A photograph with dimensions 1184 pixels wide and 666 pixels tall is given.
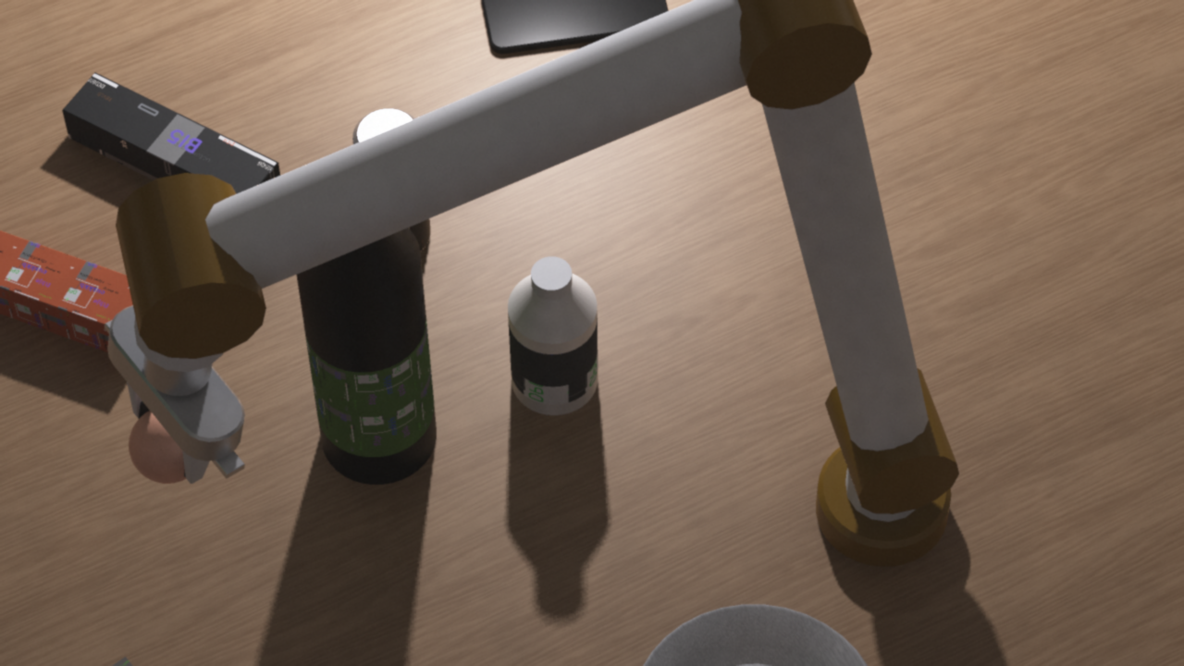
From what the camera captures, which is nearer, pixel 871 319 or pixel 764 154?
pixel 871 319

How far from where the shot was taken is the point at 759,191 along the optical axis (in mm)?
2489

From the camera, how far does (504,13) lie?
2.583 meters

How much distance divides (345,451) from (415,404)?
74 mm

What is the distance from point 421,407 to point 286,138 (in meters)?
0.340

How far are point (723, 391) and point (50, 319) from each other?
523 millimetres

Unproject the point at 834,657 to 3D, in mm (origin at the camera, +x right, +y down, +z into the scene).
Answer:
(175, 233, 2237)

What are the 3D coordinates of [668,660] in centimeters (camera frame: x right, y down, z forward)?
(5.5, 23.6, 223.5)

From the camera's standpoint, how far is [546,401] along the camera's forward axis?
2357 mm

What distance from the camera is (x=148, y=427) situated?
1982 millimetres

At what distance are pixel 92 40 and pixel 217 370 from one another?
0.351 m

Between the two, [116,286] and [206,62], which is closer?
[116,286]

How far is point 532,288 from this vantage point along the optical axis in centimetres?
228.0

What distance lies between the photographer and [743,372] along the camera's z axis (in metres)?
2.393

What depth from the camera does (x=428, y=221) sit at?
2.444 meters

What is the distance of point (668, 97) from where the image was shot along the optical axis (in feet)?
5.867

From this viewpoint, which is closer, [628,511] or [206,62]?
[628,511]

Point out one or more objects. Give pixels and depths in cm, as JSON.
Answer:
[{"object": "bottle", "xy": [553, 339], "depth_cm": 228.9}]
